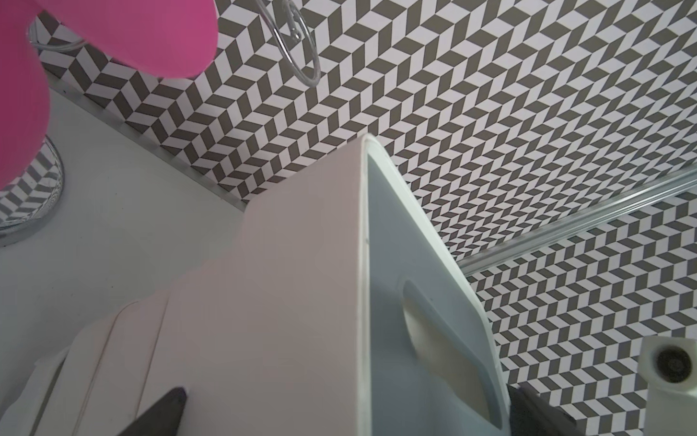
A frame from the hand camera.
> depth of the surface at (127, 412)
In this image, the depth of the surface at (127, 412) is roughly 12.8 centimeters.
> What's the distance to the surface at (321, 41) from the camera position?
In this image, the depth of the surface at (321, 41) is roughly 39.0 centimeters.
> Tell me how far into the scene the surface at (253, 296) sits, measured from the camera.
The depth of the surface at (253, 296) is 10.1 centimeters.
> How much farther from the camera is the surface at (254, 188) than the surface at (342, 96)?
The depth gap between the surface at (342, 96) and the farther surface at (254, 188) is 10.3 centimeters.
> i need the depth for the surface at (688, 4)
By my estimate, the surface at (688, 4) is 42.2 centimeters from the camera.
